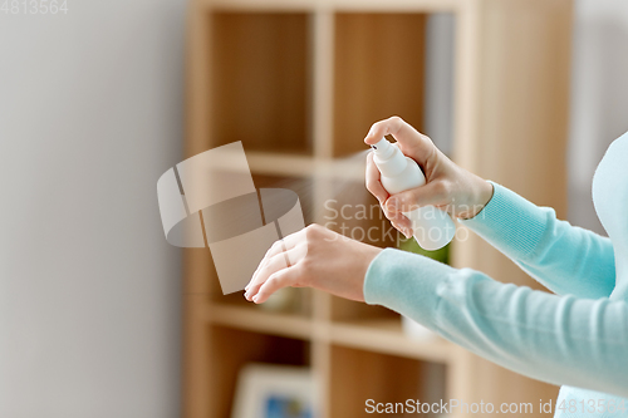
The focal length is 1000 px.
Input: farther from camera: pixel (23, 285) or the white spray bottle at (406, 180)?
Output: Pixel (23, 285).
Input: What's the spatial distance between the white spray bottle at (406, 180) and pixel (84, 257)? No need to be exact.
Output: ~1.1 meters.
Input: Checking: how far is the shelf cubby at (260, 80) from my camera right now? No need to be exact.
Output: ~2.3 meters.
Input: Please tell me the depth of pixel (84, 257) as seen from the camera. No need to be exact.
Output: ~2.2 meters.
Input: What's the depth to pixel (388, 54)? No need to be exact.
Output: ~2.1 meters.
Input: At what distance from the camera does pixel (398, 65) appear? No need to be exact.
Output: ~2.1 meters.
